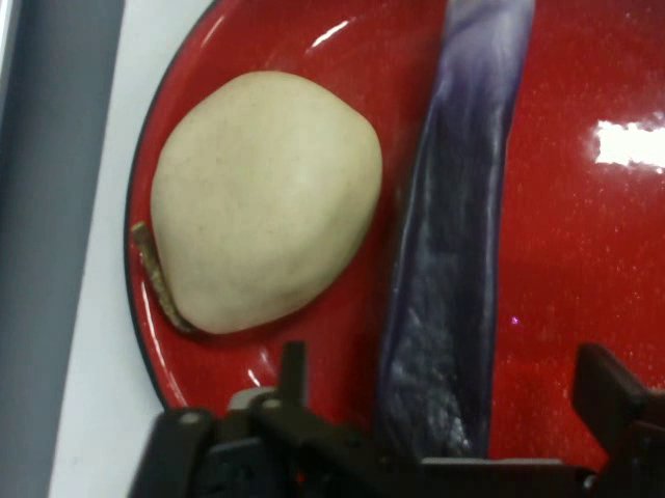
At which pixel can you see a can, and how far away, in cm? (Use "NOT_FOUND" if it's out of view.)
NOT_FOUND

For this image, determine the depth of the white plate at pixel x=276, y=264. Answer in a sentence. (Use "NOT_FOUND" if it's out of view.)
NOT_FOUND

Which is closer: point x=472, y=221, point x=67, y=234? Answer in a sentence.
In this photo, of point x=472, y=221 and point x=67, y=234, the one closer to the camera is point x=472, y=221.

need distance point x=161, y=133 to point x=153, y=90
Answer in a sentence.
The distance separating point x=161, y=133 and point x=153, y=90 is roughly 4.8 centimetres.

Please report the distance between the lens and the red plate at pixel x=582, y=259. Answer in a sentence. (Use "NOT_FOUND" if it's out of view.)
In camera coordinates, the red plate at pixel x=582, y=259 has a depth of 22.9 centimetres.

